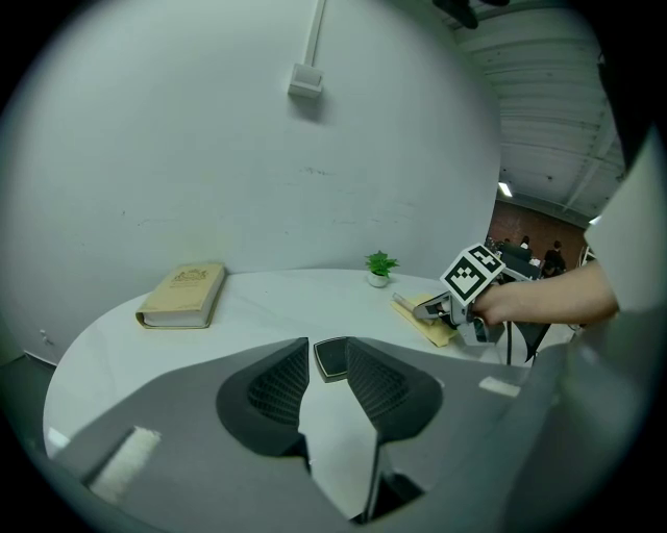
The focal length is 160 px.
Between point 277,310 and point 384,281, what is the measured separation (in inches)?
12.21

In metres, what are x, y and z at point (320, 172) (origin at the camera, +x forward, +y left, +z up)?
(0.436, 0.028, 0.280)

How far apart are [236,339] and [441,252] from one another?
114.1cm

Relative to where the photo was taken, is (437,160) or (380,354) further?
(437,160)

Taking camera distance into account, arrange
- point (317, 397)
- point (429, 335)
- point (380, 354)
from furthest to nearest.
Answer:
point (429, 335) → point (317, 397) → point (380, 354)

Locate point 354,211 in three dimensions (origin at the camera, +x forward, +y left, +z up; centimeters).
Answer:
(53.9, -9.0, 18.8)

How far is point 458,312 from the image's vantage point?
214 millimetres

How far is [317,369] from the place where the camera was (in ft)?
0.721

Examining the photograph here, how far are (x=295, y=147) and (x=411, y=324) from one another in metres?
0.555

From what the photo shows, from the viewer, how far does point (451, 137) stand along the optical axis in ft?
1.912

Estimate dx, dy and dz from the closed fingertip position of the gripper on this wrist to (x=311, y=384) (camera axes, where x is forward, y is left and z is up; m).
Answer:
(0.084, 0.035, -0.122)

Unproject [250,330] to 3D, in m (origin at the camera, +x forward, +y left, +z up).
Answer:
(0.270, 0.152, -0.128)

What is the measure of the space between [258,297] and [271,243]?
0.176 meters

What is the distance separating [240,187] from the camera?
36.7cm

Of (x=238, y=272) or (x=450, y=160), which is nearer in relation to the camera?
(x=238, y=272)

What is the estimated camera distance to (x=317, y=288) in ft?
1.424

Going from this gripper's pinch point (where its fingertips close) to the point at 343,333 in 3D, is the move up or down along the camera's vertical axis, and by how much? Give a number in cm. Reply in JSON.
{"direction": "down", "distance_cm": 8.5}

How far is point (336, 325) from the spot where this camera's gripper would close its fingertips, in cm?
21.8

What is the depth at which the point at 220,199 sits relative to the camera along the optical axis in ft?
1.167

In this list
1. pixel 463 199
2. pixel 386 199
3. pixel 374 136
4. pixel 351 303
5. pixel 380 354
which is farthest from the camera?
pixel 463 199

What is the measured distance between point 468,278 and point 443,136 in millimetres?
844

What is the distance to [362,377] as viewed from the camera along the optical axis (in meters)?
0.086

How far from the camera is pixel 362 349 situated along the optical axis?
0.293 ft

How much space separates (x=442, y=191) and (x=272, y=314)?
96.4cm

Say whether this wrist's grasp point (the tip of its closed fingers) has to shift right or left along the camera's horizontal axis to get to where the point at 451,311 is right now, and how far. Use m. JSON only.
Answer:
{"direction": "right", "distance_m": 0.202}

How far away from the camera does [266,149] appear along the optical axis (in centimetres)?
35.1

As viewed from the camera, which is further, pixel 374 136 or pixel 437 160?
pixel 437 160
